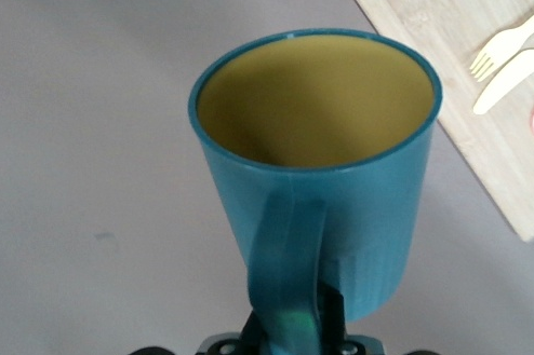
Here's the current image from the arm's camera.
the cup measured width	7 centimetres
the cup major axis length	11 centimetres
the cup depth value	17 centimetres
